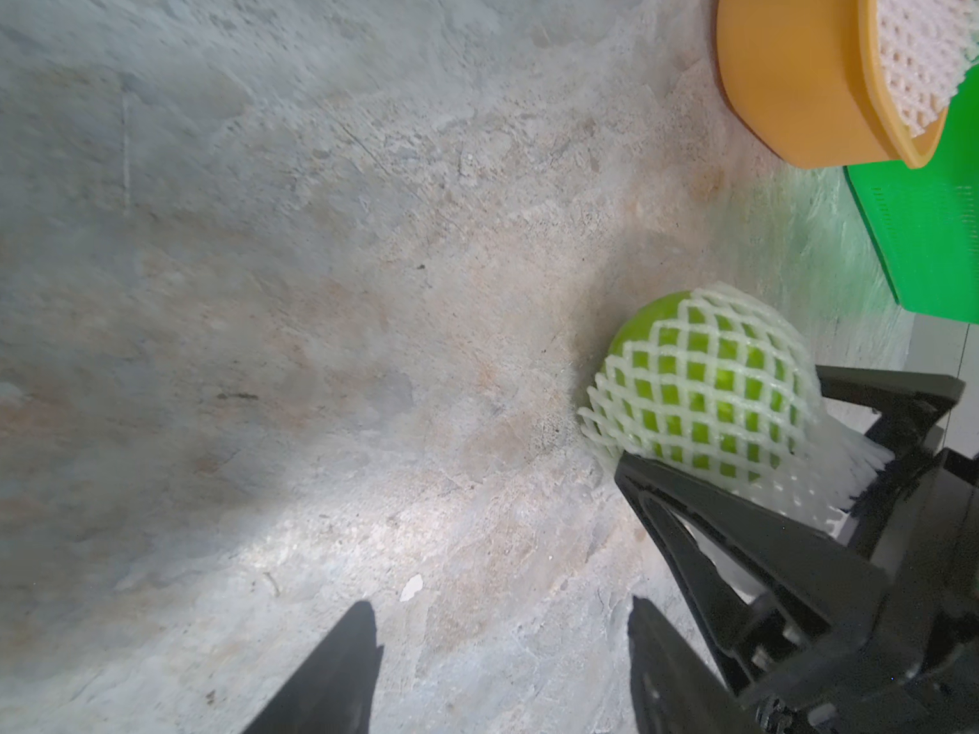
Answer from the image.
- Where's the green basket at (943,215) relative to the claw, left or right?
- For the green basket, it's right.
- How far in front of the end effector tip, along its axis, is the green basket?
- Something like 27 cm.
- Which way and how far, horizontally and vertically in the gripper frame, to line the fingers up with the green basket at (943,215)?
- You'd move 32 cm right and 4 cm up.
